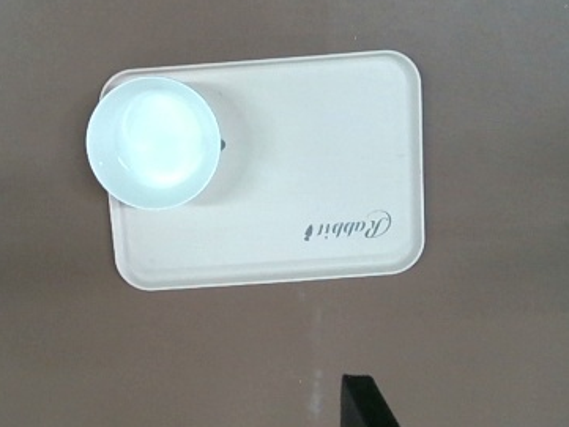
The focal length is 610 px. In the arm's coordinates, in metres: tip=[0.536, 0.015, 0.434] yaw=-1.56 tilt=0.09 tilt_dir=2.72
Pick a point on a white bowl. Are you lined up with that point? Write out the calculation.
White bowl: pixel (153, 139)
Spot straight below the gripper: (206, 151)
Error right in the picture ≈ -0.051 m
Error up in the picture ≈ 0.011 m
Picture right, in the arm's axes = (cos(yaw), sin(yaw)) = (cos(-1.56), sin(-1.56)) = (0.011, -1.000)
Picture up, in the arm's axes = (-sin(yaw), cos(yaw)) = (1.000, 0.011)
Move = error right × picture right + error up × picture up = -0.051 × (0.011, -1.000) + 0.011 × (1.000, 0.011) = (0.010, 0.051) m
Goal = tip + move = (0.536, 0.015) + (0.010, 0.051) = (0.546, 0.066) m
Distance to move = √(0.010² + 0.051²) = 0.052 m
Lined up (within 0.02 m)? 0.052 ≥ 0.02, so no
